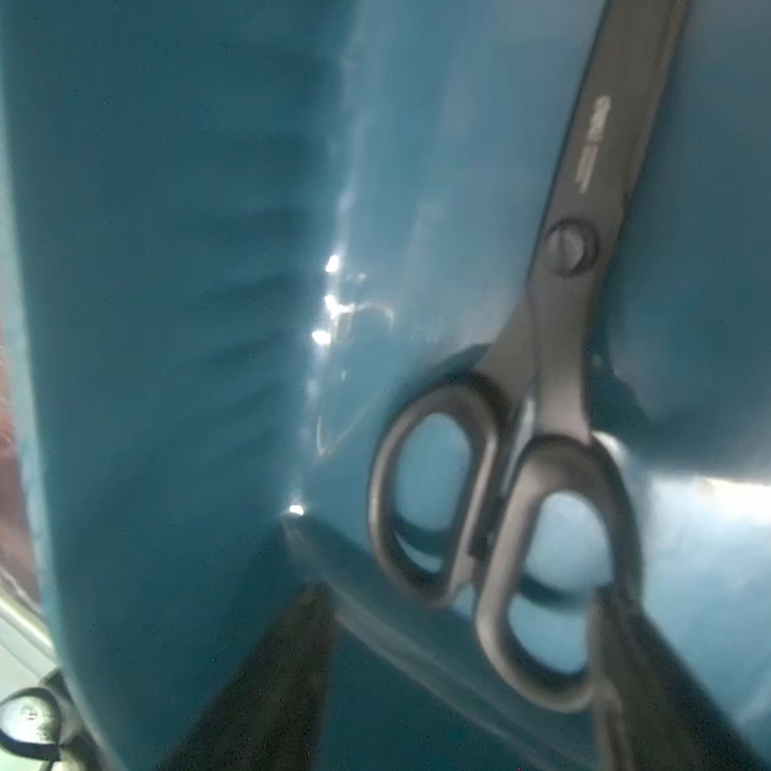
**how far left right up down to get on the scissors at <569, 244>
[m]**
right: 0.021 metres, up: 0.055 metres

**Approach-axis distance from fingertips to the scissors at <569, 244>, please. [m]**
0.032 metres

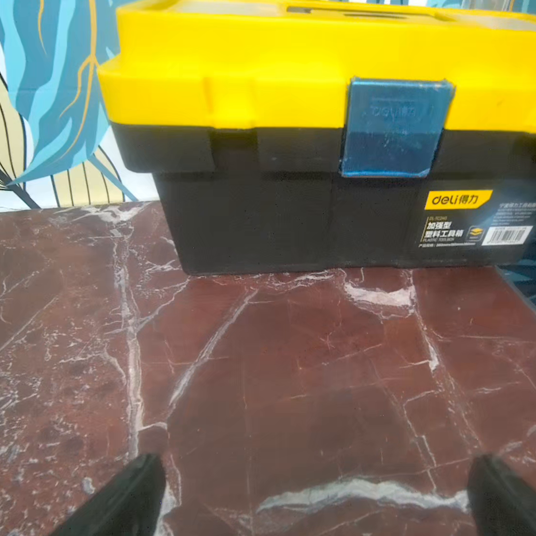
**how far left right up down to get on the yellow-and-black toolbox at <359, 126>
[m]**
right: 0.027 metres, up: 0.079 metres

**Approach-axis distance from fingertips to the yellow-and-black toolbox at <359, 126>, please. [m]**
0.166 metres

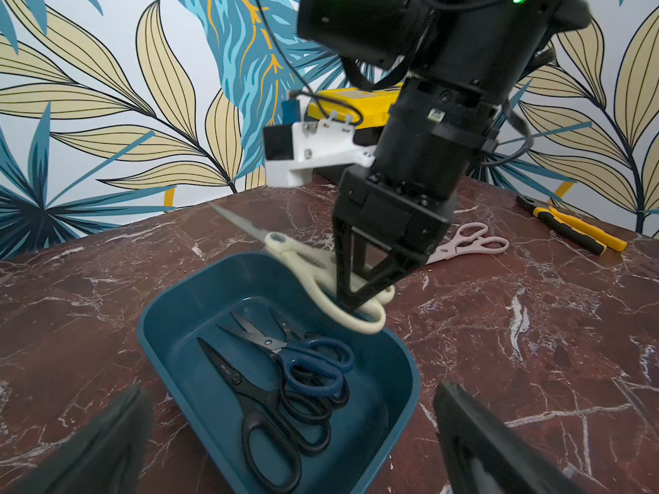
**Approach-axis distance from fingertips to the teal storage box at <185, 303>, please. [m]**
0.202 metres

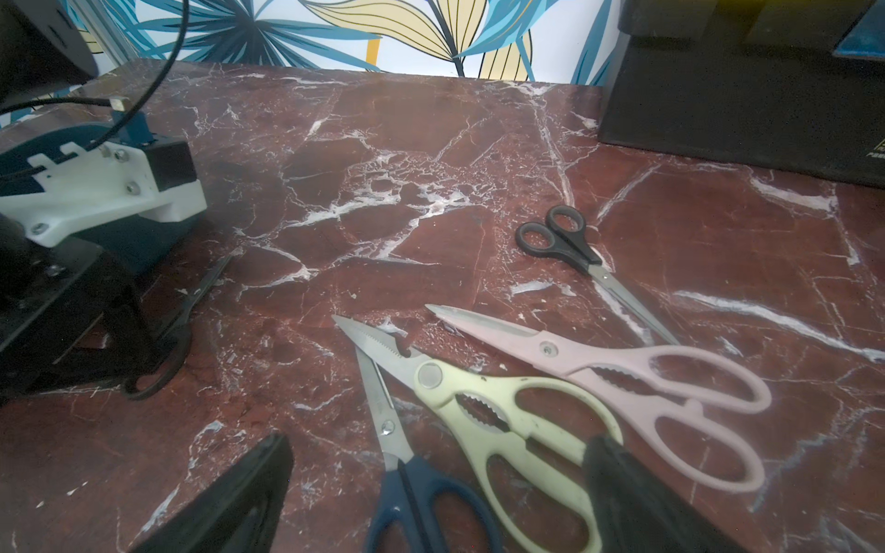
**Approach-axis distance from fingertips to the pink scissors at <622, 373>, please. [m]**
0.092 metres

